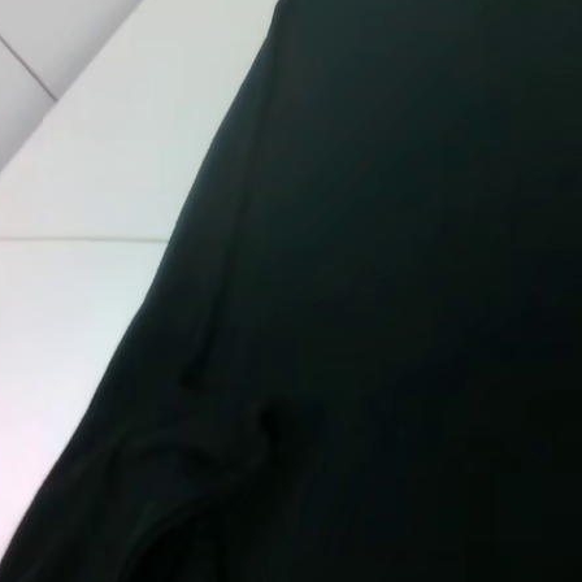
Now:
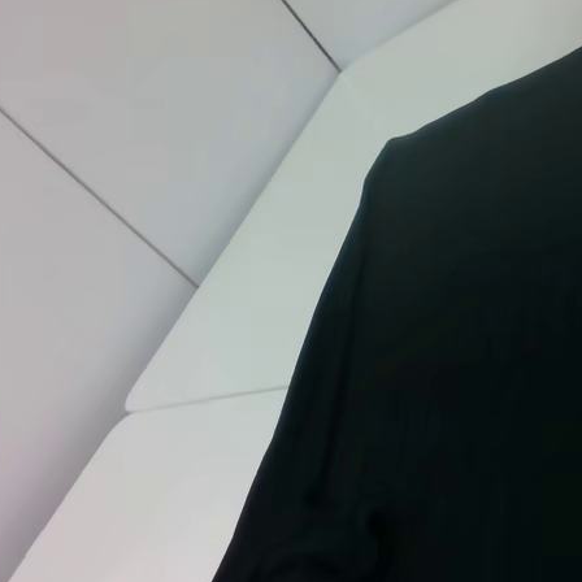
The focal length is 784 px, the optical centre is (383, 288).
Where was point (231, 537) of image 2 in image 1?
[87, 408]
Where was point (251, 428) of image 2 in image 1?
[117, 282]
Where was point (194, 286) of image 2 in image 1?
[52, 99]
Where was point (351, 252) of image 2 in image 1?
[254, 95]
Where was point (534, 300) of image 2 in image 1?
[471, 192]
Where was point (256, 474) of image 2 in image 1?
[122, 340]
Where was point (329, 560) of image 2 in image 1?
[206, 453]
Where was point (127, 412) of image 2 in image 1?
out of view
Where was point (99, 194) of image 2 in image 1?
out of view
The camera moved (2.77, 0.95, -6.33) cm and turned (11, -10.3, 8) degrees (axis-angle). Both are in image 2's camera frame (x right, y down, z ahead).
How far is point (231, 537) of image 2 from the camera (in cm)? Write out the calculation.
Same point in image 1: (87, 408)
Lens distortion: small
With the camera's turn undone = (87, 408) rotated by (-11, 10.3, -8) degrees = (258, 590)
Disparity in y = 590 − 537 = 53 px
Pixels from centre = 590 − 288 = 302 px
Depth = (focal length × move down − pixels from centre × move ahead) / disparity = (784 × 0.95 − 302 × (-6.33)) / 53 = (744.8 − (-1911.66)) / 53 = 2656.46 / 53 = 50.1 cm
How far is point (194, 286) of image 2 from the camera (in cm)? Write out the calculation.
Same point in image 1: (52, 99)
Lens distortion: small
With the camera's turn undone = (52, 99) rotated by (-11, 10.3, -8) degrees = (202, 294)
Disparity in x = 202 − 194 = 8 px, too small to triangulate
Depth ≈ 90.4 cm
